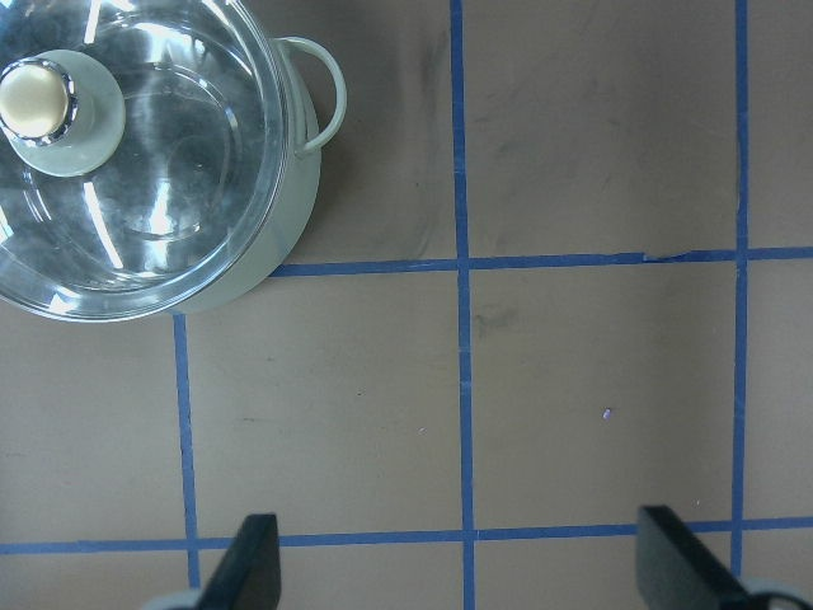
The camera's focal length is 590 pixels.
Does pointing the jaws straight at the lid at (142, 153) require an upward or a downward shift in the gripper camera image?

up

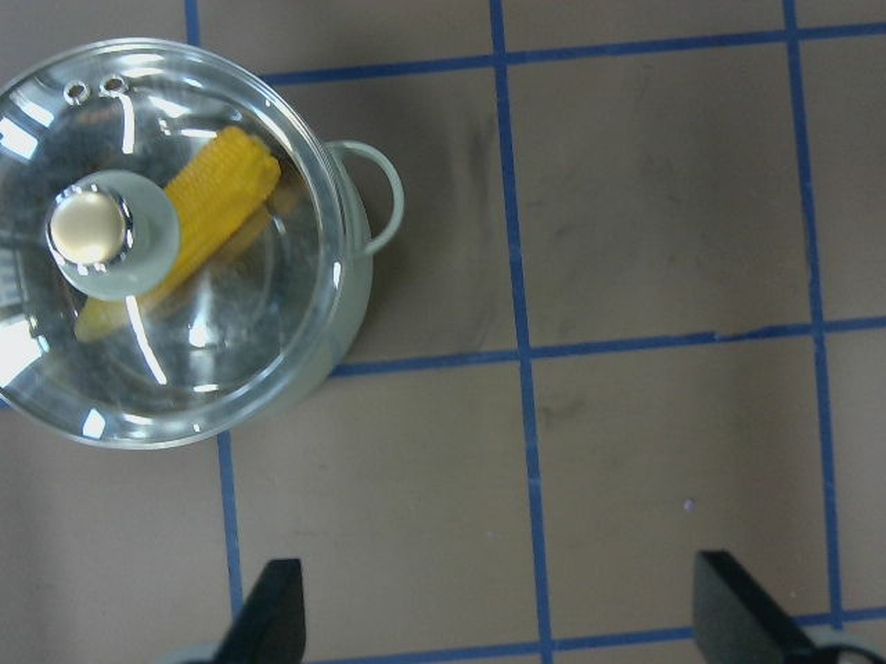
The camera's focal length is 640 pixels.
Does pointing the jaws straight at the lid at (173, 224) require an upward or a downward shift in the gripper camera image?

up

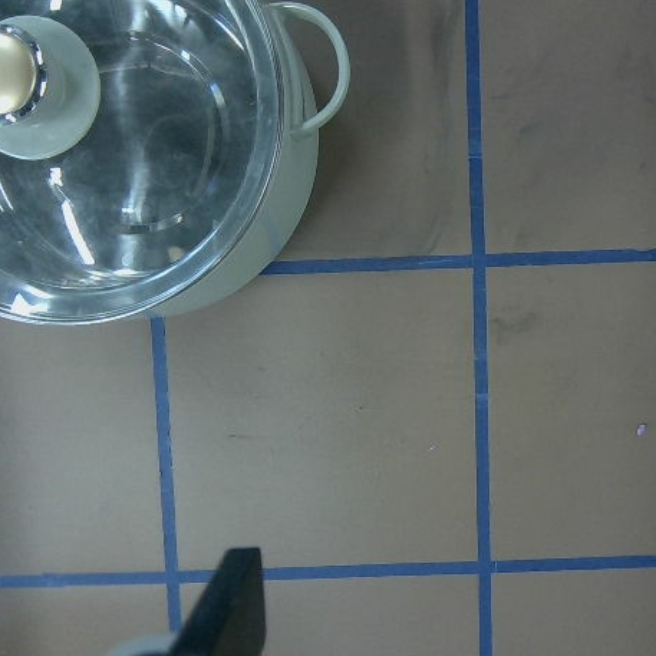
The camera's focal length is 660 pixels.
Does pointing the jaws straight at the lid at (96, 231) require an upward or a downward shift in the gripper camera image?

up

